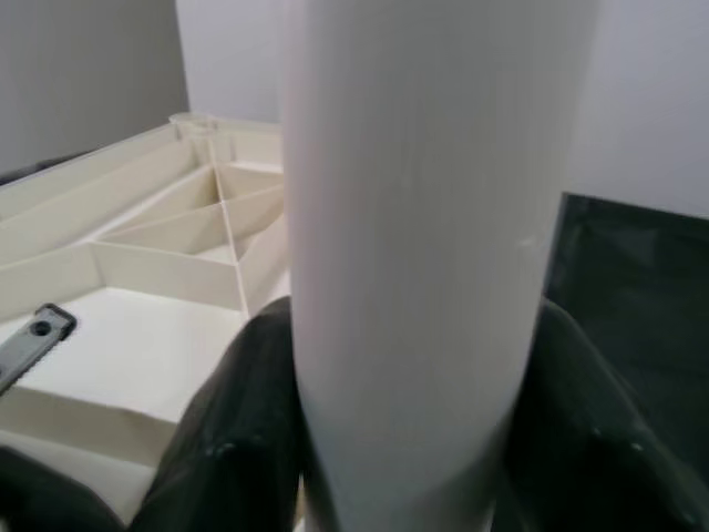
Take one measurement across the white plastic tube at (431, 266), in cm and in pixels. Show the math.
True size: about 3.2 cm
Edges: (293, 266), (544, 266)
Size in the image = 544 - 293 = 251 px
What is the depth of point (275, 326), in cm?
6.8
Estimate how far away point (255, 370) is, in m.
0.061
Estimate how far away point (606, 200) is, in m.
0.459
